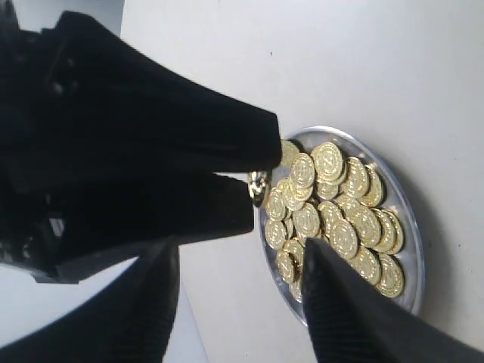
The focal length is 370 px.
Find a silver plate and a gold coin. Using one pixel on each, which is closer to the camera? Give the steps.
Silver plate: pixel (313, 136), depth ≈ 35.0 cm
Gold coin: pixel (390, 285), depth ≈ 29.6 cm
Comparison: 29.6 < 35.0
Closer to the camera: gold coin
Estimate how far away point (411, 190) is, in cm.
27.6
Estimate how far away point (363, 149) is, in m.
0.292
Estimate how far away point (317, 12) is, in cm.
34.2
